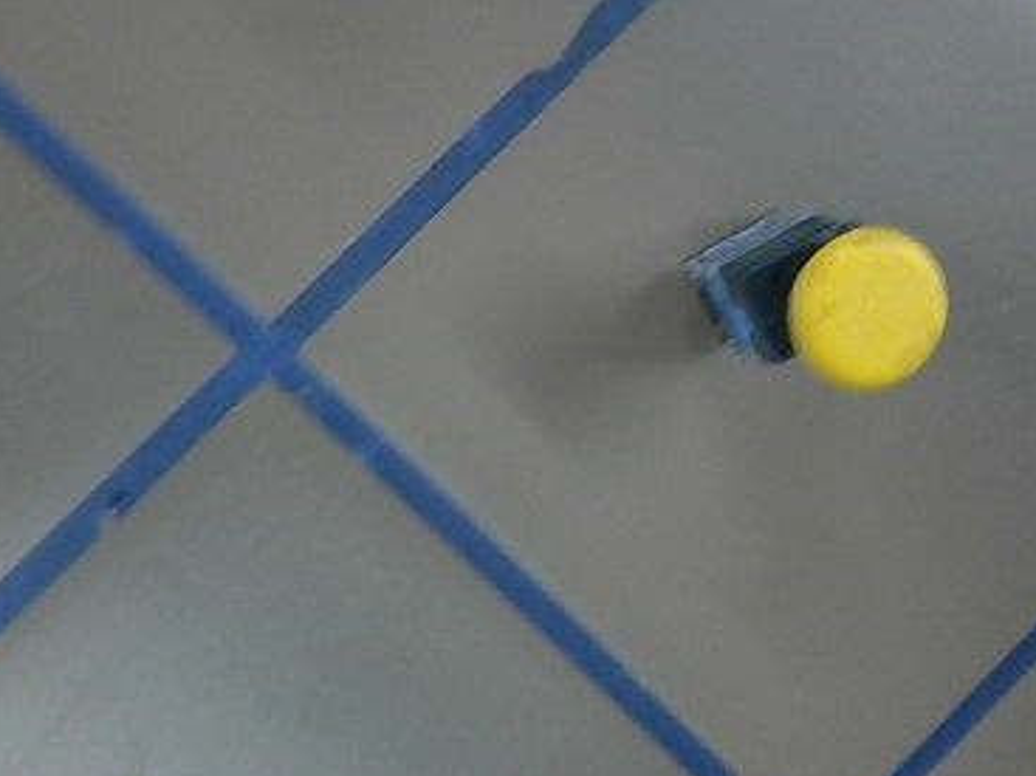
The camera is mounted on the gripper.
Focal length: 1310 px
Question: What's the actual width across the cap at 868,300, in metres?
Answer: The cap at 868,300: about 0.036 m.

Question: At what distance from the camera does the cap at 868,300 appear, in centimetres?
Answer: About 29.6 cm.

